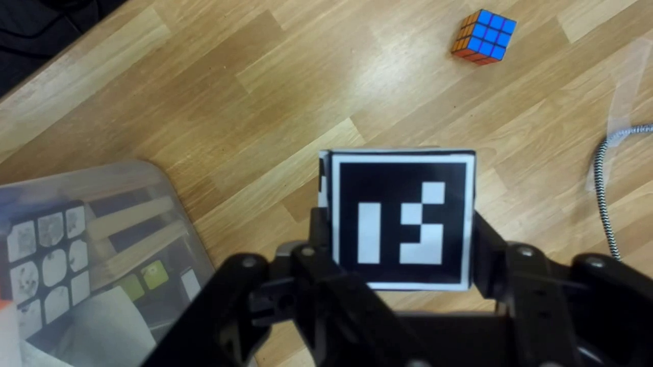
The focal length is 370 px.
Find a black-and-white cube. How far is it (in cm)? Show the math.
Location: (400, 195)
Edges: (330, 218), (471, 220)
Size in the image = √((471 - 330)² + (220 - 218)²) = 141 px
Real size ≈ 5.6 cm
Distance = focal length · real size / size in the image = 370 · 5.6 / 141 = 14.7 cm
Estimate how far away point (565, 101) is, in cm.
32.2
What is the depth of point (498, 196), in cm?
33.9
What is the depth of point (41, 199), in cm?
18.6
